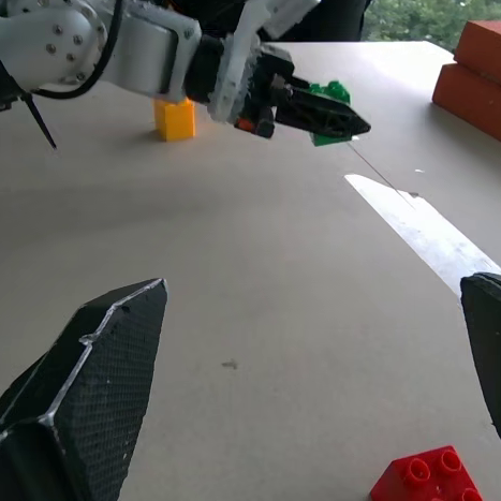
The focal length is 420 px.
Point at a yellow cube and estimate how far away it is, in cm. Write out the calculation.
Pixel: (174, 118)
Endpoints: (155, 120), (196, 119)
Size in the image = √((196 − 155)² + (120 − 119)²) = 41 px
True size ≈ 4.1 cm
Depth = focal length × true size ÷ size in the image = 420 × 4.1 ÷ 41 = 42.0 cm
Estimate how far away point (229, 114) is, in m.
0.308
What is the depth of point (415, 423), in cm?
22.9
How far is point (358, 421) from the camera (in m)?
0.227
